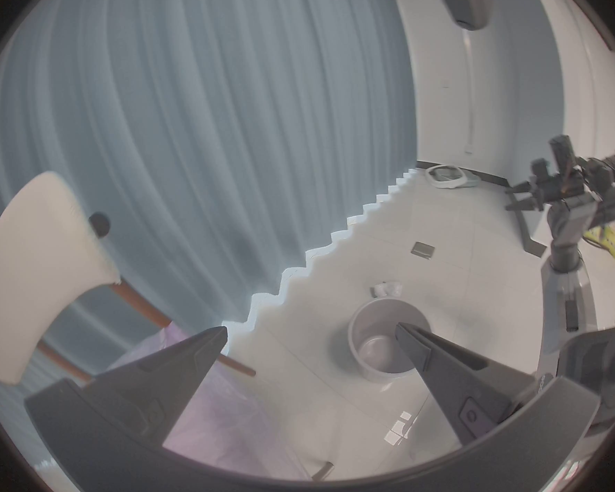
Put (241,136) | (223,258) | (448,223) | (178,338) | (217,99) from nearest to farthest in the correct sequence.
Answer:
(178,338) < (217,99) < (241,136) < (223,258) < (448,223)

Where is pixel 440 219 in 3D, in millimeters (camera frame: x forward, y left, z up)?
(1078, -938, 181)

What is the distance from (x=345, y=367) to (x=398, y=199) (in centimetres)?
132.9

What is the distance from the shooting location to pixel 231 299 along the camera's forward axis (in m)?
0.65

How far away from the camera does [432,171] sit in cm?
163.9

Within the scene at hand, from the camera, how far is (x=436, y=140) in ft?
5.12

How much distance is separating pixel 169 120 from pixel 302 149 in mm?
519

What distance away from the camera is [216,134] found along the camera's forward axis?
0.42m

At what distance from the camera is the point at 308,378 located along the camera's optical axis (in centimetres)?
55.2

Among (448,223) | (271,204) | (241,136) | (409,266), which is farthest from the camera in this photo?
(448,223)

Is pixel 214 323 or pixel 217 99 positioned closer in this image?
pixel 217 99

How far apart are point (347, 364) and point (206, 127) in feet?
2.87

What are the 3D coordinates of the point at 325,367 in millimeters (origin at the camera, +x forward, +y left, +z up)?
(572, -65, -440)

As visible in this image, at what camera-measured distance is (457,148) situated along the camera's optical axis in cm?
145.3

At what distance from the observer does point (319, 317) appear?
0.74 m

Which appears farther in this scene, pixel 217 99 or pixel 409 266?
pixel 409 266

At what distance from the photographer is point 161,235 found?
44.6 cm

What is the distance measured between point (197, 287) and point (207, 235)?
0.668 feet

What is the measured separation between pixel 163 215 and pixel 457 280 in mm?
1176

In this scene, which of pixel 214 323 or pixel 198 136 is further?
pixel 214 323

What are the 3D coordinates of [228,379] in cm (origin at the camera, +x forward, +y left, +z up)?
(22.5, 12.1, -20.7)

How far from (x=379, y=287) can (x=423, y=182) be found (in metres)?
1.44

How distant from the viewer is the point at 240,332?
0.75 m
